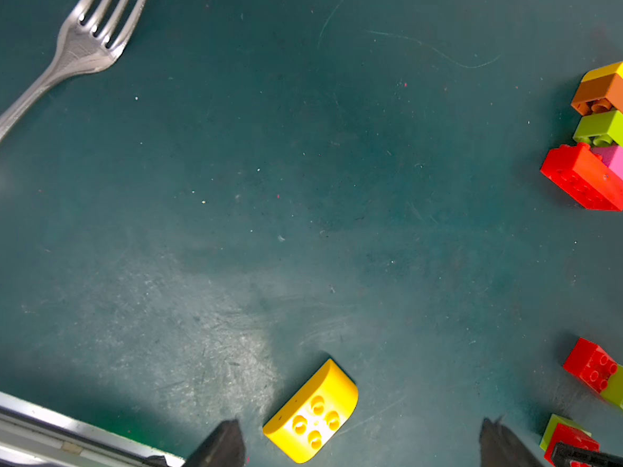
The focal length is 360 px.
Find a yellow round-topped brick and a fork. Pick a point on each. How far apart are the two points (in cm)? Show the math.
Yellow round-topped brick: pixel (318, 409), depth: about 23.2 cm
Fork: pixel (90, 50), depth: about 18.7 cm
Gap in the image plane: about 22.8 cm
Depth gap = 23.2 - 18.7 = 4.5 cm
Straight-line distance = sqrt(gap in the image plane^2 + depth gap^2) = sqrt(22.8^2 + 4.5^2) = 23.2 cm
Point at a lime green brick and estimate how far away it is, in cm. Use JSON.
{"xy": [604, 129], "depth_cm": 26.3}
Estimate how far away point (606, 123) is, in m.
0.263
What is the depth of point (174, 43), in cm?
20.0
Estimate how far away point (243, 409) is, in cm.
23.7
